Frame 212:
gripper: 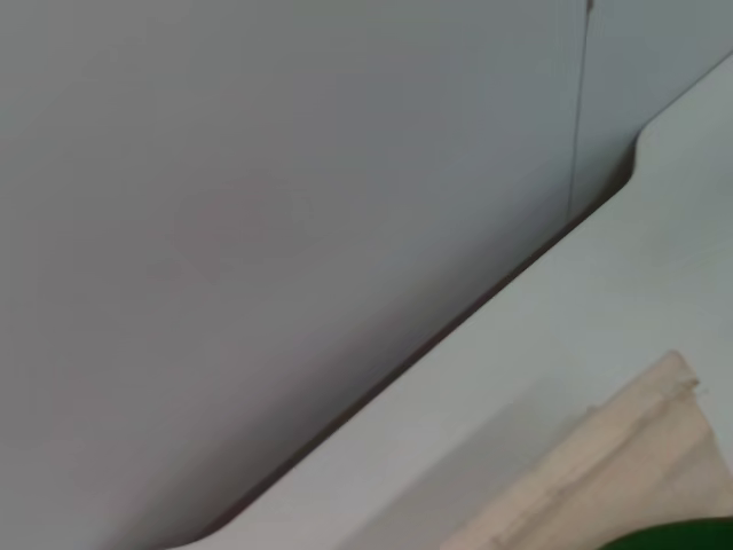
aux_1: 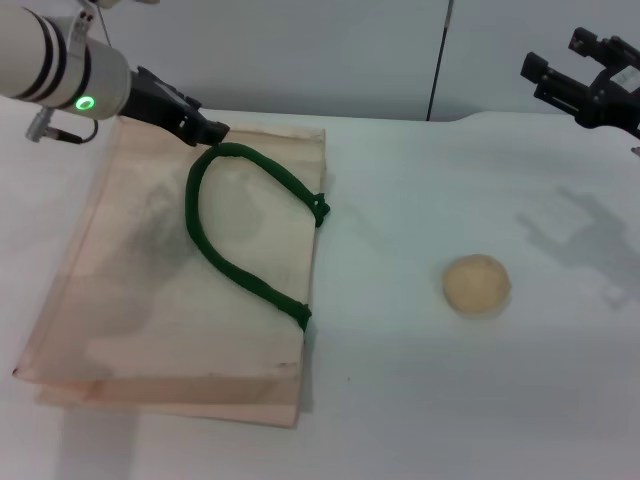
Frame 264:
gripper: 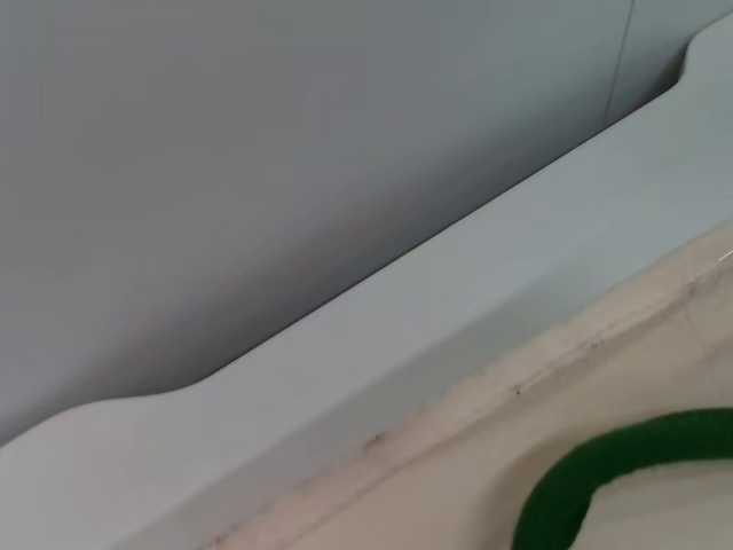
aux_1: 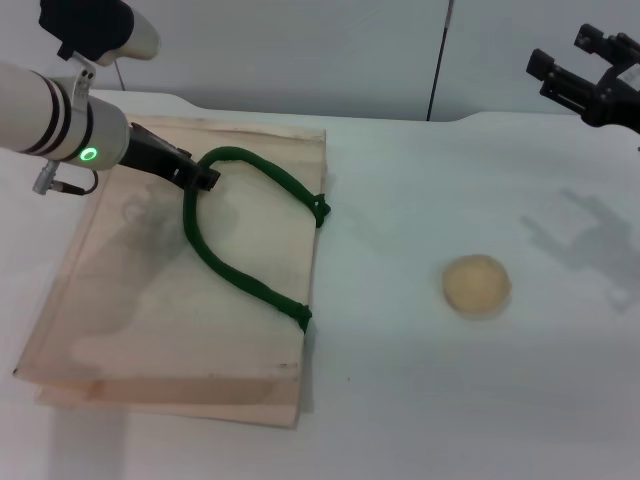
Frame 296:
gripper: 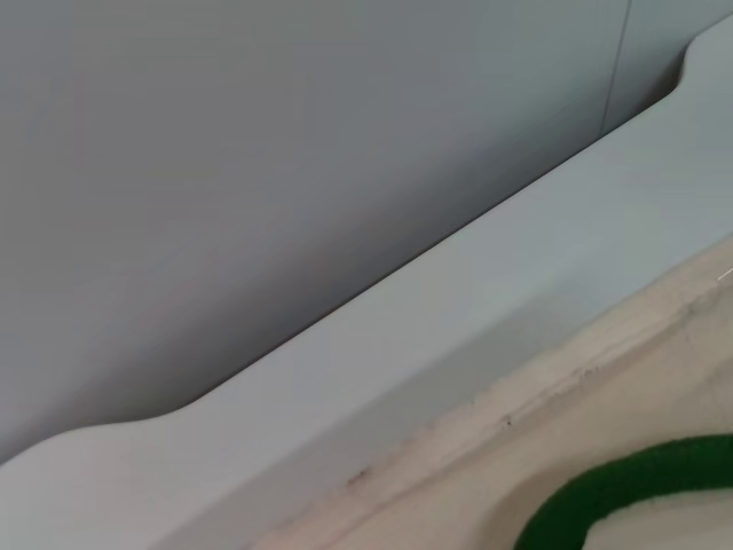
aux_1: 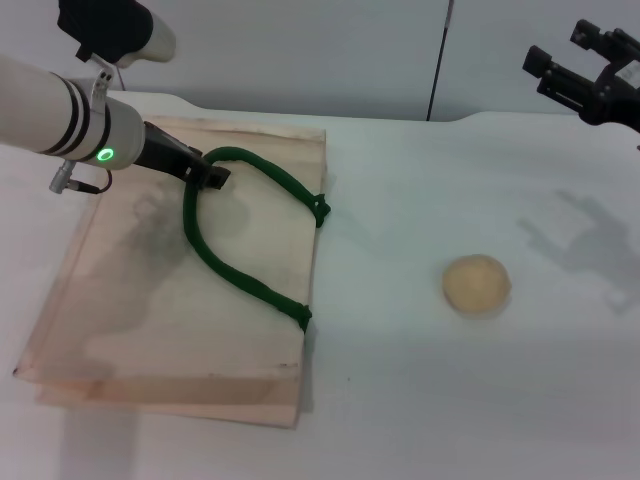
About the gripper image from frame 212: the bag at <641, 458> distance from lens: 0.251 m
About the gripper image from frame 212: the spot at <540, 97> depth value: 0.355 m
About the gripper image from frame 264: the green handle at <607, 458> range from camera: 0.216 m
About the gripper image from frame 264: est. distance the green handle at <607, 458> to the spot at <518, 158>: 0.206 m
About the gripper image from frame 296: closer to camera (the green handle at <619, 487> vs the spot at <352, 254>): the green handle at <619, 487>
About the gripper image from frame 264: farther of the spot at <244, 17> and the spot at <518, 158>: the spot at <518, 158>
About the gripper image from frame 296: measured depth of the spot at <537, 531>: 0.202 m
